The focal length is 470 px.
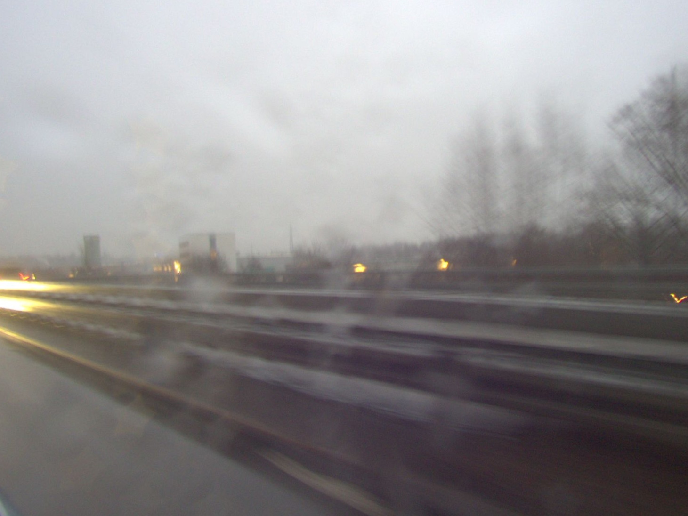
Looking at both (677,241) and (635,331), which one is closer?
(635,331)

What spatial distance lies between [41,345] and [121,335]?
185cm

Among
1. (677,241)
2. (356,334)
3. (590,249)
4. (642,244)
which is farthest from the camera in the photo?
(642,244)

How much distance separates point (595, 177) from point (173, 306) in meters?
18.7

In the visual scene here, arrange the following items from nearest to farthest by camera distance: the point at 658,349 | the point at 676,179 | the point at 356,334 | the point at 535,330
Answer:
the point at 658,349, the point at 535,330, the point at 356,334, the point at 676,179

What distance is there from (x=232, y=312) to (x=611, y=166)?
19.0 metres

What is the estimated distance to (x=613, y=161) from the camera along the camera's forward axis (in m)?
19.4

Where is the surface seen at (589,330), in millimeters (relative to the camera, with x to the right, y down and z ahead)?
(1604, 463, 2991)

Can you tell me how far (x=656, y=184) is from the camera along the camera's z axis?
28683mm

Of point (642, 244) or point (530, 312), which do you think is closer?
point (530, 312)

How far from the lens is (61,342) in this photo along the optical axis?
9933 millimetres

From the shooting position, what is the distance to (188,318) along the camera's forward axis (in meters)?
8.22

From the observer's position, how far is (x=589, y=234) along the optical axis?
798 inches

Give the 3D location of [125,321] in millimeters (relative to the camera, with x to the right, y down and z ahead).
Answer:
(-3706, 1053, 8179)

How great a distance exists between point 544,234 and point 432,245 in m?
5.40

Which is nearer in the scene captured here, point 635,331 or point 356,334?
point 635,331

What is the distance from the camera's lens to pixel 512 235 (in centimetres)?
2113

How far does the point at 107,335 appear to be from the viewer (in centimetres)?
1051

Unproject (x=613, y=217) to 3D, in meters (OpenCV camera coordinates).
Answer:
(11.44, -1.67, 19.37)

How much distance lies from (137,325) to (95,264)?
55.2 meters

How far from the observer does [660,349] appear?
2825 millimetres

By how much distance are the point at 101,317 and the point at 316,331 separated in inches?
176

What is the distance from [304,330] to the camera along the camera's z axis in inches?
442
